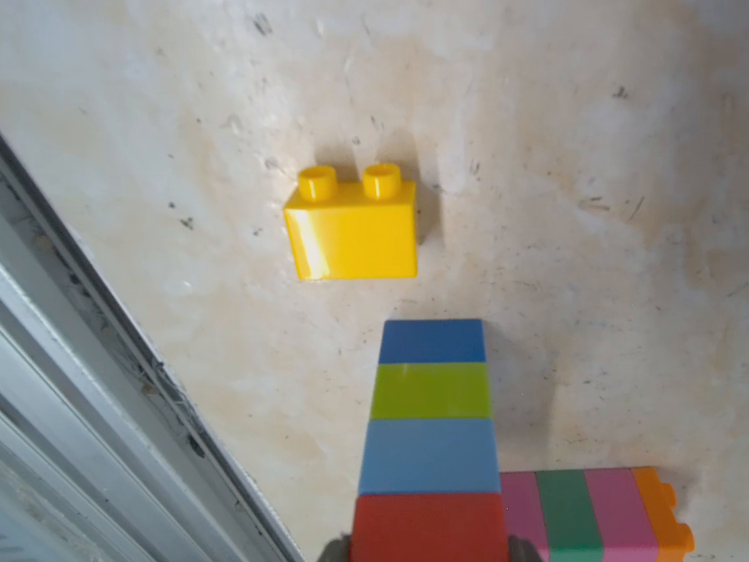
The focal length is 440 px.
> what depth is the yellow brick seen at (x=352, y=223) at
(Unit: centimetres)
11 centimetres
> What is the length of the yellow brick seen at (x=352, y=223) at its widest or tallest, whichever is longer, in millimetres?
32 millimetres
